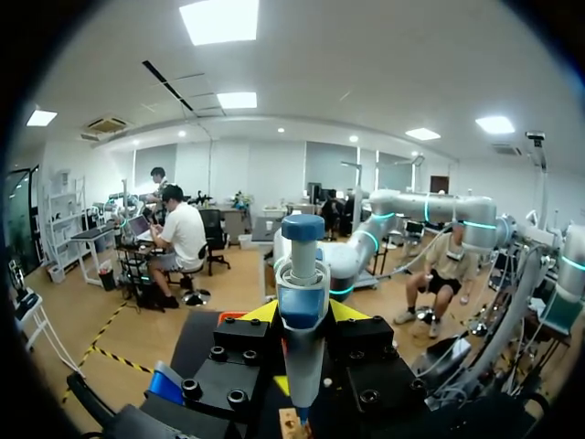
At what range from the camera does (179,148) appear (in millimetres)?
4302

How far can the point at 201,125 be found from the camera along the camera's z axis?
10.377ft

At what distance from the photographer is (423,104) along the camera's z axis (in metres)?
2.03

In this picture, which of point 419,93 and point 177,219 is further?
point 419,93

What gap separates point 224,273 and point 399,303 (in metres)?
2.41

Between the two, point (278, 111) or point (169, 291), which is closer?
point (169, 291)

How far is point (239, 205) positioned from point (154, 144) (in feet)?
10.90

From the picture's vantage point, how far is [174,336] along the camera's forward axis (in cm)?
128.7

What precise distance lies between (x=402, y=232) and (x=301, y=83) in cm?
285.8

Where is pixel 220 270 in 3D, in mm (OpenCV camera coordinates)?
(-1226, 635, 2732)

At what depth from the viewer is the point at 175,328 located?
138.5cm

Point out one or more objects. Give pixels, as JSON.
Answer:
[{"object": "pipette", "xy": [303, 266]}]

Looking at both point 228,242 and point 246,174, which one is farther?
point 246,174

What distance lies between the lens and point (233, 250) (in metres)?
3.59

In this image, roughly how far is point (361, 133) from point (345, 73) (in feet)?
7.53

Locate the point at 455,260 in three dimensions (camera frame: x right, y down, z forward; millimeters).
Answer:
(1392, 286, 1330)

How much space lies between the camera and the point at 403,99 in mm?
2050

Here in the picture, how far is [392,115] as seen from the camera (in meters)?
2.75
